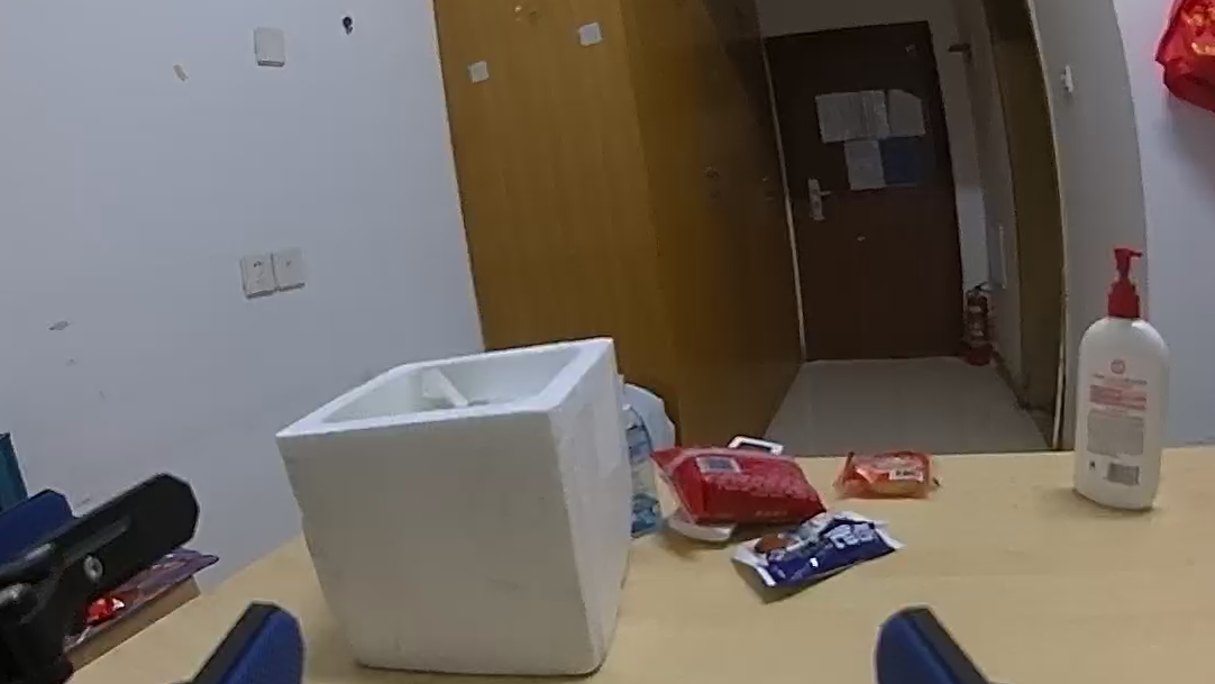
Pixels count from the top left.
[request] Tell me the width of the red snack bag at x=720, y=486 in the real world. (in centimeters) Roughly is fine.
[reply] I'd estimate 6 cm.
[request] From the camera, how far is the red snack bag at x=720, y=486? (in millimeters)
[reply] It's about 491 mm away.
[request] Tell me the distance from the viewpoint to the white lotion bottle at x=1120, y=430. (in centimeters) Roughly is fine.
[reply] Around 40 cm.
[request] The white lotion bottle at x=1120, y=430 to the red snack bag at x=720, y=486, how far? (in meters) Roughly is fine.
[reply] 0.32 m
